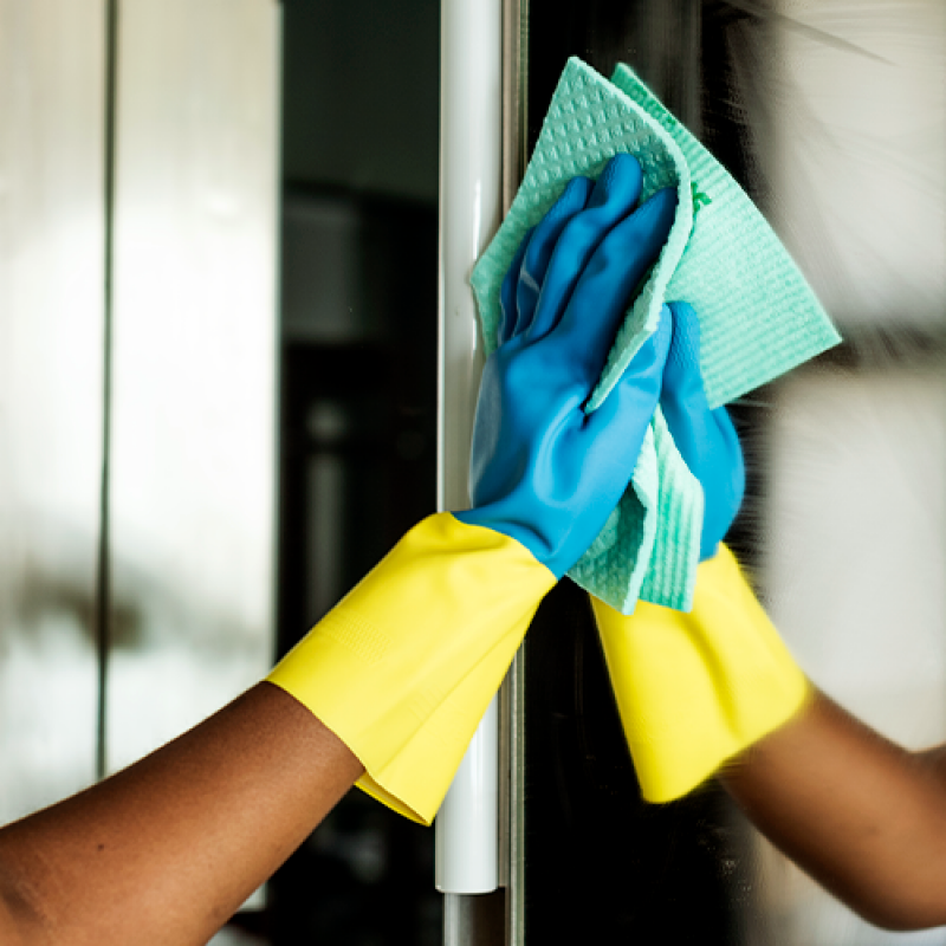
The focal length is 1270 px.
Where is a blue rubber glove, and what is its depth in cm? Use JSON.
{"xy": [563, 368], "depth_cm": 58.8}
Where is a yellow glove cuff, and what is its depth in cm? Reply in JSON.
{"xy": [419, 655], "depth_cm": 56.5}
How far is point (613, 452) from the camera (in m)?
0.56
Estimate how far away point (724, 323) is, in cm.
56.5
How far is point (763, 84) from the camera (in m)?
0.55
